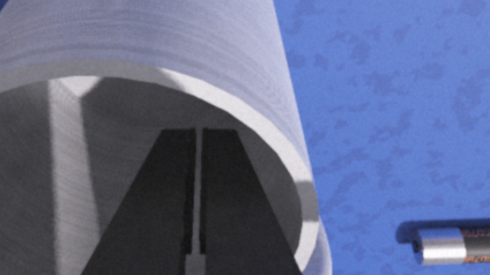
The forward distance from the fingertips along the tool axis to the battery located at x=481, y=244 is five centimetres.
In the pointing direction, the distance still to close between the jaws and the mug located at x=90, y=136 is four centimetres.
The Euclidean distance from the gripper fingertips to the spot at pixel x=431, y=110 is ten centimetres.
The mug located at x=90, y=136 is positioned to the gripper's left.
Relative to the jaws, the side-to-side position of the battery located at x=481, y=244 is eleven centimetres right.
